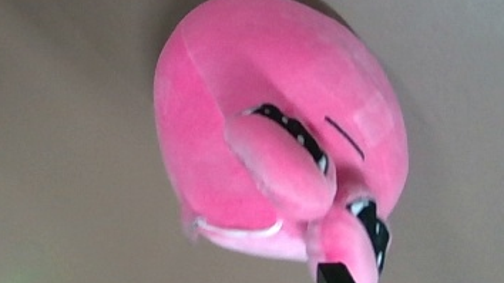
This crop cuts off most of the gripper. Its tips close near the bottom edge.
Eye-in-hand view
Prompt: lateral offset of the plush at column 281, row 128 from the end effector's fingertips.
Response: right 0.053 metres

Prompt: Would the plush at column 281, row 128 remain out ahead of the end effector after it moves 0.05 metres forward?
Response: yes

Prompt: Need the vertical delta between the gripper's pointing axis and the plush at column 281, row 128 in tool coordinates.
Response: up 0.023 metres

